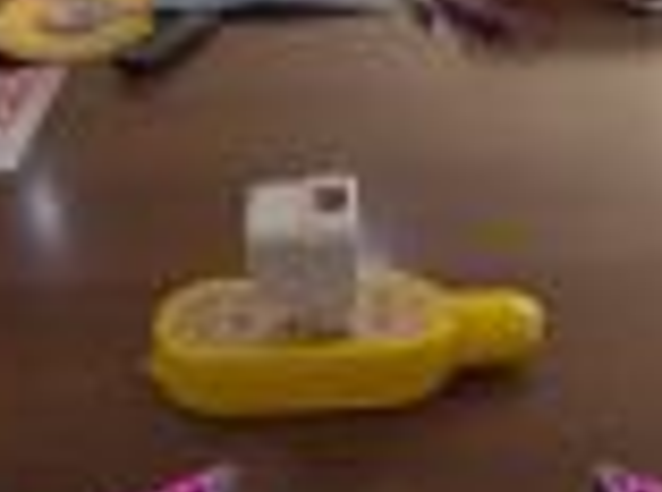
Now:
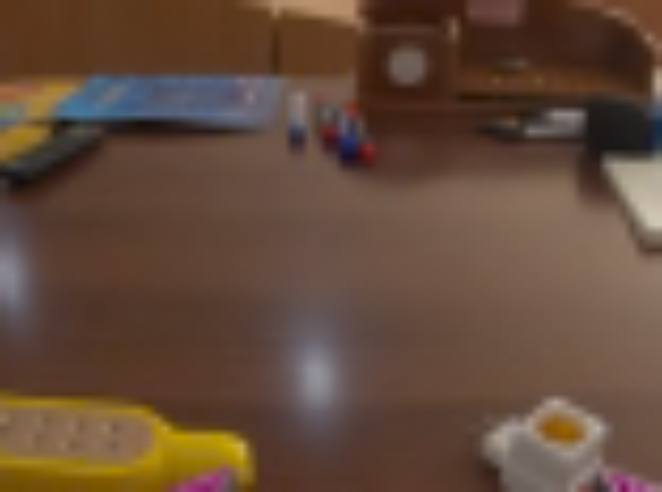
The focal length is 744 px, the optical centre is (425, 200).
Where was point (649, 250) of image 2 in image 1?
out of view
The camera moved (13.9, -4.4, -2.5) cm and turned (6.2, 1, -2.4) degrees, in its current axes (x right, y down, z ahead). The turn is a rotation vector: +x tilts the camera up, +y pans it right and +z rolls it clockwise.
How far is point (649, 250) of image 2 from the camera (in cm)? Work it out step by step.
Match in image 1: out of view, so can't triangulate
Depth ≈ 66.5 cm
